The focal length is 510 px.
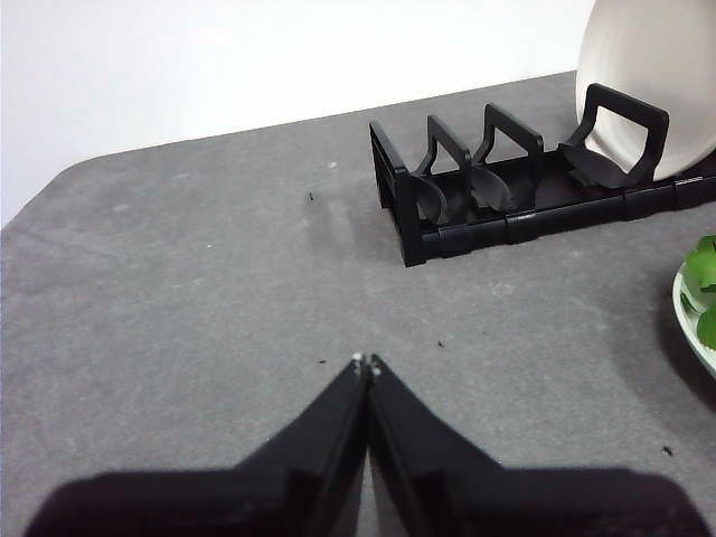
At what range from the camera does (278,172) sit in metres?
0.598

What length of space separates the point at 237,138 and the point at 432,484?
2.377ft

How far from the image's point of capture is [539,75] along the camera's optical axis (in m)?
0.802

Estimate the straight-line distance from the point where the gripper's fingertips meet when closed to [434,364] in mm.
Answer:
178

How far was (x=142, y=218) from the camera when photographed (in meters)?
0.539

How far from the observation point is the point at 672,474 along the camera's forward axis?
227mm

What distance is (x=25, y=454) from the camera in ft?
0.950

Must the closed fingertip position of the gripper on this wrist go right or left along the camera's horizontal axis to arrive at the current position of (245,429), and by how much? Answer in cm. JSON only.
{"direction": "left", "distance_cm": 6.7}

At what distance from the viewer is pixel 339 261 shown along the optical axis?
1.363ft

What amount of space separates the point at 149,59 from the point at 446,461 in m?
0.751

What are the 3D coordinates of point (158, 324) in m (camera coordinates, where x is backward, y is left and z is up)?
(-0.375, 0.153, -0.041)

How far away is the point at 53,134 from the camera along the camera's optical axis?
717 millimetres

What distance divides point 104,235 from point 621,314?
472 millimetres

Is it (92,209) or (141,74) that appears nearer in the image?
(92,209)

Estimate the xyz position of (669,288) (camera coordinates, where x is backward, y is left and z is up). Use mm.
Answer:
(-330, -196, -12)

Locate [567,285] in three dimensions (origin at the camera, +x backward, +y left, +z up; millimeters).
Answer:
(-347, -137, -11)

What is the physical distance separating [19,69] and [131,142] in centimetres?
15.8

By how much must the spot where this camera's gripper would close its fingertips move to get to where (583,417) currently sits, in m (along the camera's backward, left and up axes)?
(-0.126, -0.110, -0.048)

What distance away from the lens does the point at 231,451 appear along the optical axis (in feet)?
0.889

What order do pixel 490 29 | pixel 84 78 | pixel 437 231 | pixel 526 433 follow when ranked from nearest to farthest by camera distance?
pixel 526 433 < pixel 437 231 < pixel 84 78 < pixel 490 29

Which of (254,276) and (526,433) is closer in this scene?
(526,433)

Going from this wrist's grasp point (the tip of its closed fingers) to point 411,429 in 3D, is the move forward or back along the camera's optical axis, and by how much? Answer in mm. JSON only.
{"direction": "back", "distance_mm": 42}

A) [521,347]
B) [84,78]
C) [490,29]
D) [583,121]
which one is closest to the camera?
[521,347]

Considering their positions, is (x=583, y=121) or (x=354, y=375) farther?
(x=583, y=121)

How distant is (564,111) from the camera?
25.42 inches

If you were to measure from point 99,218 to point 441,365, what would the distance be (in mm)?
435

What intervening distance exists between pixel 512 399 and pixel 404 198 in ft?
0.529
